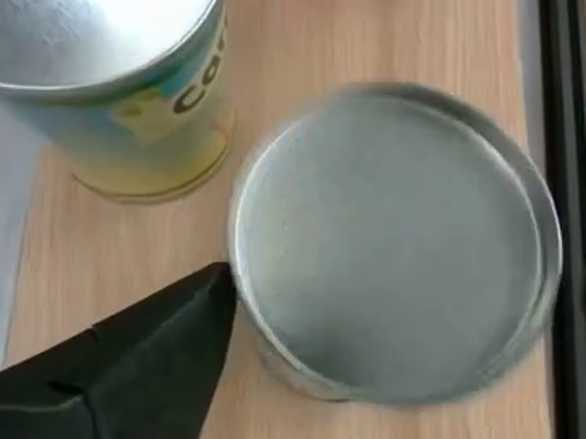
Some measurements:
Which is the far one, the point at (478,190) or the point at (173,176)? point at (173,176)
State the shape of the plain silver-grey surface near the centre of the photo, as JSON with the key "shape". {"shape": "round"}
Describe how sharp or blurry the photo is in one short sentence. The photo is somewhat blurry, with soft edges on the objects.
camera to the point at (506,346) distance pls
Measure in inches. 4.1
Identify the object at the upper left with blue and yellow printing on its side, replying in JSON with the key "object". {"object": "can"}
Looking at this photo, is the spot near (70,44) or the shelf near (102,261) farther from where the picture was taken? shelf
